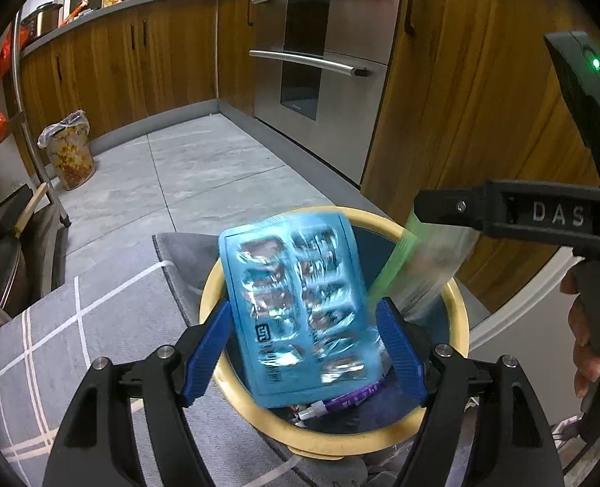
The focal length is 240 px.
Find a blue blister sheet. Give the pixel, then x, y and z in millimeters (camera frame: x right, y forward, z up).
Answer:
[301, 310], at (1, 111, -32)

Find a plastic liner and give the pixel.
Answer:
(53, 133)

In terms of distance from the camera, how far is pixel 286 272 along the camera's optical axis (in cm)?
11.8

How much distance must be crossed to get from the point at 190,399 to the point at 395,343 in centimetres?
7.2

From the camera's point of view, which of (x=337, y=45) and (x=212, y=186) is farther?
(x=212, y=186)

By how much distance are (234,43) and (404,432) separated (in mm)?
1251

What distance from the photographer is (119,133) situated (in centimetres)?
92.0

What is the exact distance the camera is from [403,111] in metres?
0.39

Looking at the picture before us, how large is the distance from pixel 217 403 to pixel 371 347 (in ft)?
0.47

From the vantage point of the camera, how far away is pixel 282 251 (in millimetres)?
122

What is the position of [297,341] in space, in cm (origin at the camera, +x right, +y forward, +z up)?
(-0.1, 10.7, -4.5)

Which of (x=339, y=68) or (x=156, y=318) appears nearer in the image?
(x=156, y=318)

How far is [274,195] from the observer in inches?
28.55

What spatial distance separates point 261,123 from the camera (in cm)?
88.2

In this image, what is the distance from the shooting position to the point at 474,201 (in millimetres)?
87

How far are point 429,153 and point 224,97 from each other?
1107 mm

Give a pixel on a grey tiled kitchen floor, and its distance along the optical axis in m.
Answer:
[210, 172], 0.795 m

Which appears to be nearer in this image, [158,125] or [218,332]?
[218,332]

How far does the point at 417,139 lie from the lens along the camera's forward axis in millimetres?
393

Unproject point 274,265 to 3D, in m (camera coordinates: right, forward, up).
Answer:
(-0.012, 0.119, -0.011)
